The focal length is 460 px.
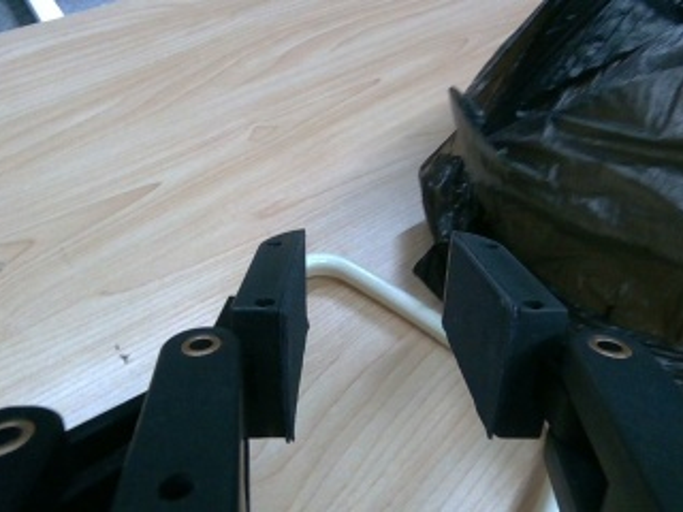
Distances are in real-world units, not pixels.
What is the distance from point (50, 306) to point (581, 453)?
23.5 centimetres

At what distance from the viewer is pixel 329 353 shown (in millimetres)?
222

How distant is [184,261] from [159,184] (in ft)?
0.188

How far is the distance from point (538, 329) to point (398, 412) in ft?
0.478

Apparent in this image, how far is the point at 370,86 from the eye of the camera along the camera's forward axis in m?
0.337

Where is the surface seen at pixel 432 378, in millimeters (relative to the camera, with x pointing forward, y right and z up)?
(220, 43, -58)

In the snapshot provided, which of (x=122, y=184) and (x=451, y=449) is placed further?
(x=122, y=184)

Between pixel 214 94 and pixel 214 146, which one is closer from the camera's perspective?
pixel 214 146

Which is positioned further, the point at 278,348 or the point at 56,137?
the point at 56,137

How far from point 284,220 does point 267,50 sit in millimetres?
163

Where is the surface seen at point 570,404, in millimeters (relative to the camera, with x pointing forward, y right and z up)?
(71, 35, -23)

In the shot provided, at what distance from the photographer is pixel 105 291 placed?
23.0 centimetres

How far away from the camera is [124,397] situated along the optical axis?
0.202 m

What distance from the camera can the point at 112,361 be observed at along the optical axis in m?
0.211

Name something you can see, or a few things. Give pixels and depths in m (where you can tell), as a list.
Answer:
- white handle [378,293]: 0.229 m
- bag [630,161]

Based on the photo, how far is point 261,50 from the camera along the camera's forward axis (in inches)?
13.74

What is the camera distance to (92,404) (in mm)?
200

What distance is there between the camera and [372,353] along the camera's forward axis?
0.224 m
